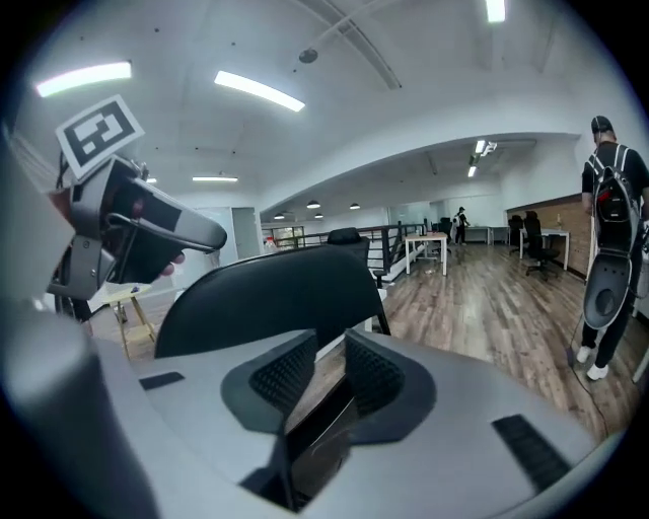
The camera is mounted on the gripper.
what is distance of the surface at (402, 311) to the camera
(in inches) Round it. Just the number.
65

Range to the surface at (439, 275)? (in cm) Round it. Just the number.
255

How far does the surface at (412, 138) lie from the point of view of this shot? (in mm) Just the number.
1893

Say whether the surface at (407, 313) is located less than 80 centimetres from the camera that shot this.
No

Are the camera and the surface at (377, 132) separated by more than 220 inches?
No

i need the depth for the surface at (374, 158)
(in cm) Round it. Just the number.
243

